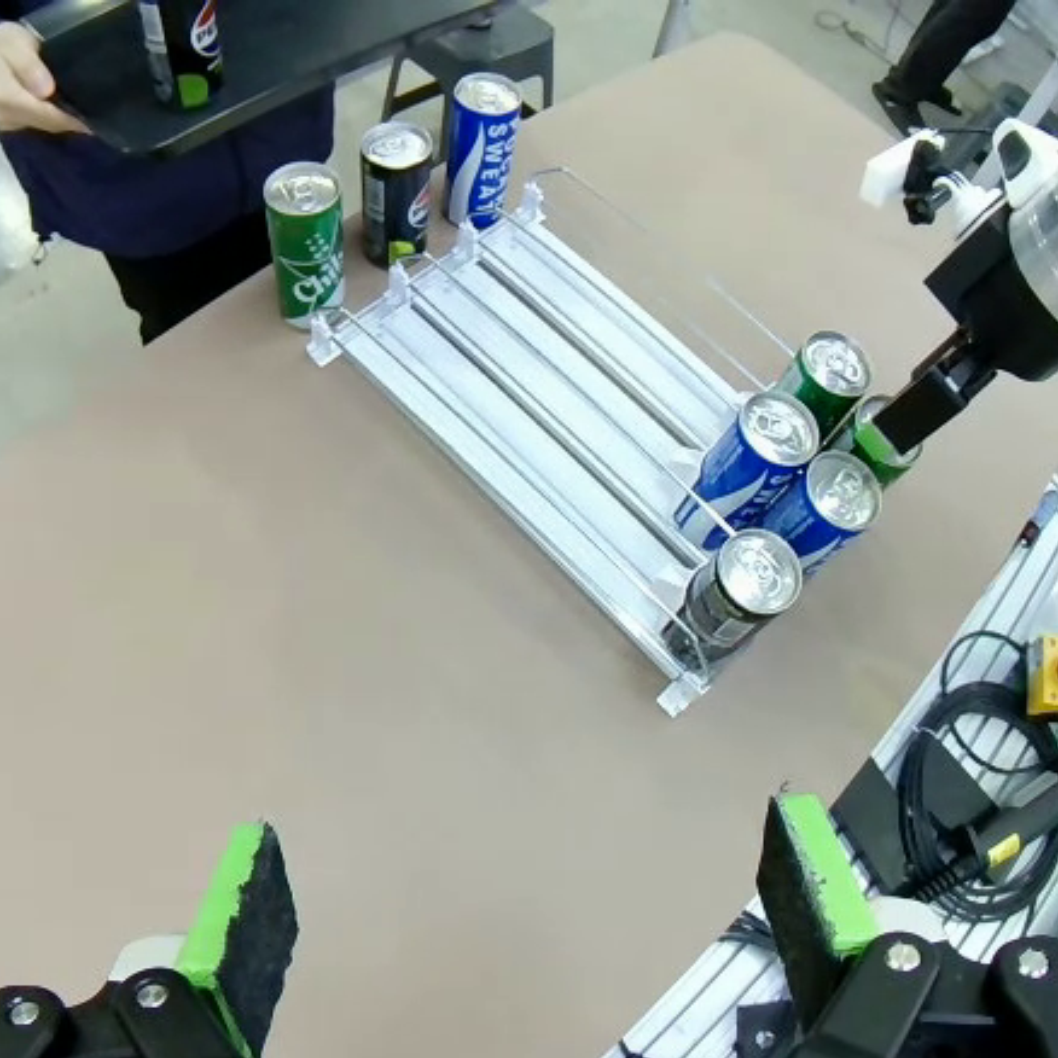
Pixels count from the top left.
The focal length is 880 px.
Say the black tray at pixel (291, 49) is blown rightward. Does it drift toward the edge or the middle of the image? the middle
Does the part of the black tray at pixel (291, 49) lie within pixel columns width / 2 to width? no
